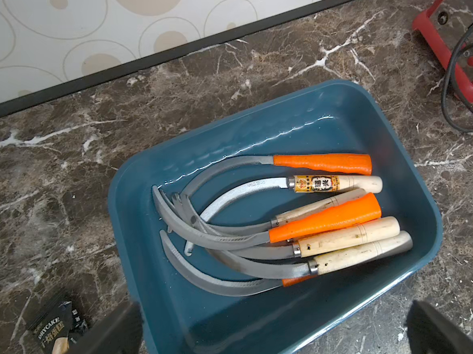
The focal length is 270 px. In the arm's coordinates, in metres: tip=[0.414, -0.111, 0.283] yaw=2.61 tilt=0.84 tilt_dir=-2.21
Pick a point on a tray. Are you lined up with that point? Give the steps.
Tray: at (215, 339)
Where the gripper would land if lowered vertically: (251, 283)
Error right in the picture ≈ -0.041 m
Error up in the picture ≈ -0.057 m
Picture right, in the arm's axes = (cos(yaw), sin(yaw)) = (cos(2.61), sin(2.61)) = (-0.862, 0.507)
Picture up, in the arm's axes = (-sin(yaw), cos(yaw)) = (-0.507, -0.862)
Move = error right · picture right + error up · picture up = -0.041 · (-0.862, 0.507) + (-0.057) · (-0.507, -0.862) = (0.064, 0.028) m
Goal = tip + move = (0.414, -0.111) + (0.064, 0.028) = (0.478, -0.083) m
Distance to move = √(0.064² + 0.028²) = 0.070 m
Lined up (within 0.02 m)? 0.070 ≥ 0.02, so no
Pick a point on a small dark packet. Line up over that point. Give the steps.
Small dark packet: at (59, 326)
Where the gripper would land if lowered vertically: (251, 283)
Error right in the picture ≈ -0.206 m
Error up in the picture ≈ -0.036 m
Picture right, in the arm's axes = (cos(yaw), sin(yaw)) = (cos(2.61), sin(2.61)) = (-0.862, 0.507)
Picture up, in the arm's axes = (-sin(yaw), cos(yaw)) = (-0.507, -0.862)
Move = error right · picture right + error up · picture up = -0.206 · (-0.862, 0.507) + (-0.036) · (-0.507, -0.862) = (0.196, -0.073) m
Goal = tip + move = (0.414, -0.111) + (0.196, -0.073) = (0.610, -0.184) m
Distance to move = √(0.196² + (-0.073)²) = 0.209 m
Lined up to begin with (within 0.02 m)? 0.209 ≥ 0.02, so no
